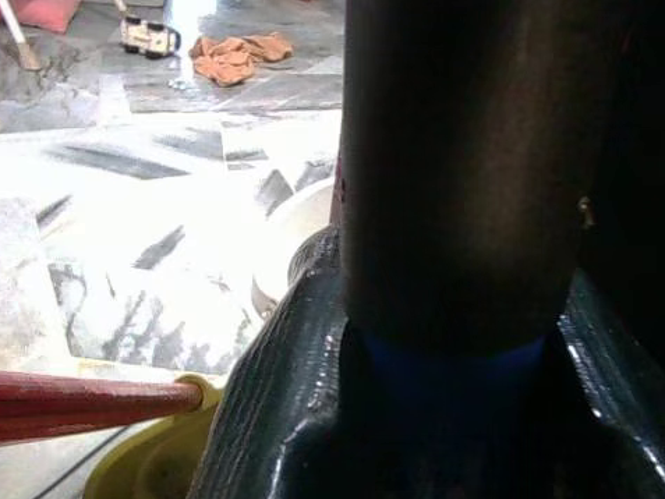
- deeper object, the spot at pixel column 92, row 286 vs the spot at pixel column 262, row 201: the spot at pixel column 262, row 201
- camera depth of the spot at pixel column 82, row 312: 106.8 cm
- camera range to the spot at pixel column 135, row 329: 105.1 cm
